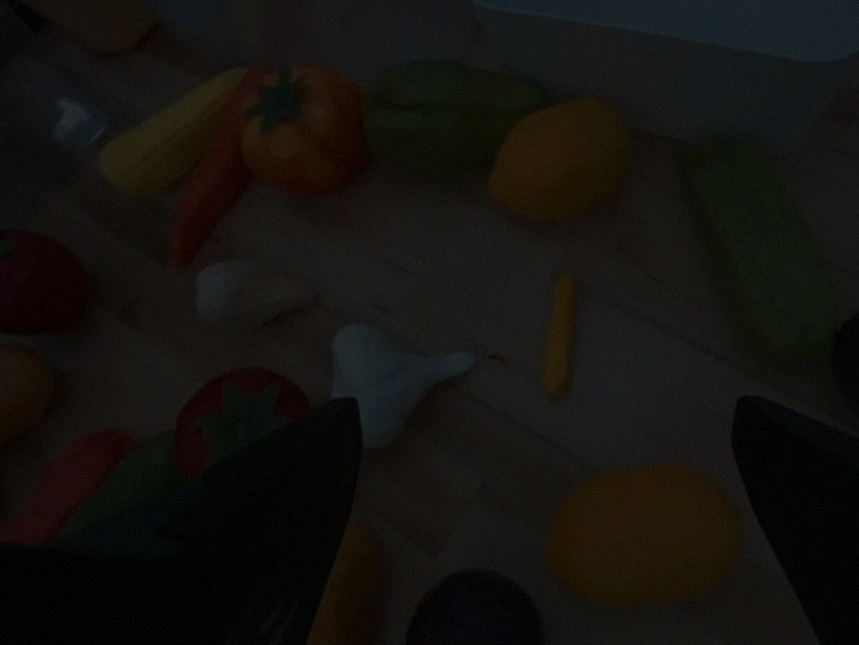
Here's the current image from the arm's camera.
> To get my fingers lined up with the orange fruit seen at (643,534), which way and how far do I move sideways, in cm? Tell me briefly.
Roughly 4.6 centimeters to the right.
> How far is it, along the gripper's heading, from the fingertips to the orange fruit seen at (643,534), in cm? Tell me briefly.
Roughly 8.4 centimeters ahead of the tips.
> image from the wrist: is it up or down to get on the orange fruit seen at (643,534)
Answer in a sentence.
It's down.
